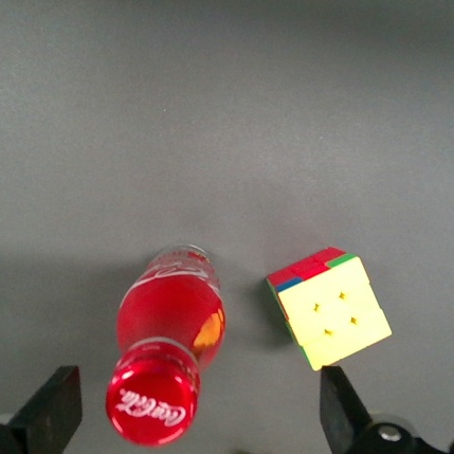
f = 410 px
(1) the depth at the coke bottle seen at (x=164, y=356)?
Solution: ~13.0 centimetres
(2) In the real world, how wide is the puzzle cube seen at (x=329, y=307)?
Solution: ~5.8 centimetres
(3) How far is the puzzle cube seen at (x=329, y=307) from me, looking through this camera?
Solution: ~25.3 centimetres
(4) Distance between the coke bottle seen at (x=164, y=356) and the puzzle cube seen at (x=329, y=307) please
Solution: ~15.0 centimetres
